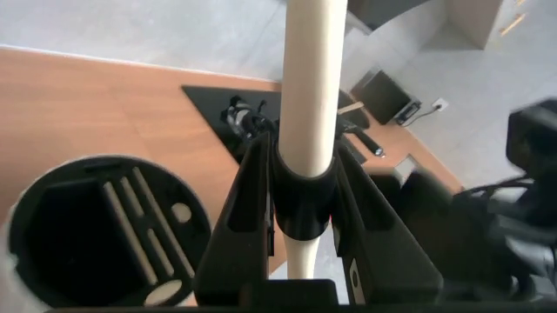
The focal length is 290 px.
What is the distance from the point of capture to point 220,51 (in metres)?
0.777

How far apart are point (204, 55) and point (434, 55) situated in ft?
4.981

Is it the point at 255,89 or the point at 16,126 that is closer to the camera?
the point at 16,126

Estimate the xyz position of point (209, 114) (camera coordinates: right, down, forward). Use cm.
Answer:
(-16.9, -11.0, 69.5)

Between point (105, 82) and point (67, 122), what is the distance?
5.71 inches

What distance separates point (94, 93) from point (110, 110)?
0.048 m

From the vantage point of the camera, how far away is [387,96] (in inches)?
63.63

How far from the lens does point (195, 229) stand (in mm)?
257

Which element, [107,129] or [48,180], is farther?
[107,129]

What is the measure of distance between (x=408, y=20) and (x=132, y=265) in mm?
1580

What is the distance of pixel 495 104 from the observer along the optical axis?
1.575 metres

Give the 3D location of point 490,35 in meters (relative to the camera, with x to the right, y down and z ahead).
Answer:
(0.988, -0.574, 1.286)

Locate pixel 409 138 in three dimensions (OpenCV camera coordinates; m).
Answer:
(0.822, -0.126, 1.748)

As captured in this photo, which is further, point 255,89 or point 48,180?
point 255,89

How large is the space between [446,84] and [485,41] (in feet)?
1.062

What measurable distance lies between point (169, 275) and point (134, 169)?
102mm

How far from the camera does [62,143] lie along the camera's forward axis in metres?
0.441

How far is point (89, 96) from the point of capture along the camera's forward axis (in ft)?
1.756

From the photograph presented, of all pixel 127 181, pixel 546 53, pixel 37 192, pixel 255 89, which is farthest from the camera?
pixel 546 53

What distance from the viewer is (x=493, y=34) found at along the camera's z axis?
1312mm

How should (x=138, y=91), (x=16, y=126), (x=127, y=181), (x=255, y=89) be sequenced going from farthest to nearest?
(x=255, y=89), (x=138, y=91), (x=16, y=126), (x=127, y=181)

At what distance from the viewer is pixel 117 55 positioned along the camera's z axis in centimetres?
63.6

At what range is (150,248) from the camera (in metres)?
0.223
